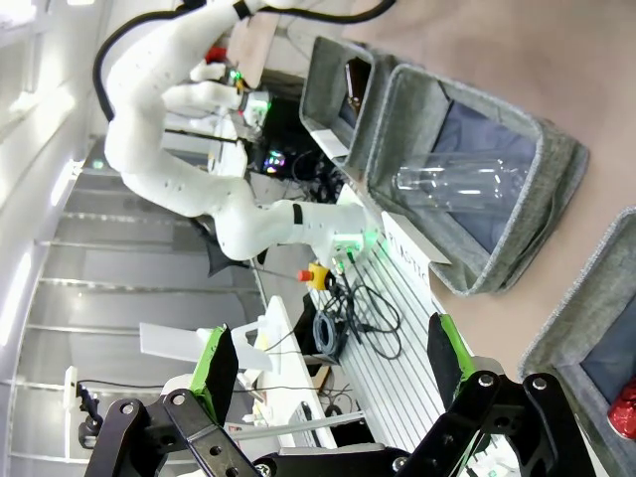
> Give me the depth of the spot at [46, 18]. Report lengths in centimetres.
Approximately 225.2 cm.
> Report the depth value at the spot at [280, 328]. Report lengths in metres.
Approximately 1.222 m.
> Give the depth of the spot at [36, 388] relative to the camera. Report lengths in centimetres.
Approximately 218.3 cm.
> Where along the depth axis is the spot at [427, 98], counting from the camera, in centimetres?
Approximately 52.3 cm.
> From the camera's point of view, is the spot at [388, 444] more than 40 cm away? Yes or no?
Yes.
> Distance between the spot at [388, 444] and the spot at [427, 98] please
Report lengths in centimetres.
Approximately 78.9 cm.
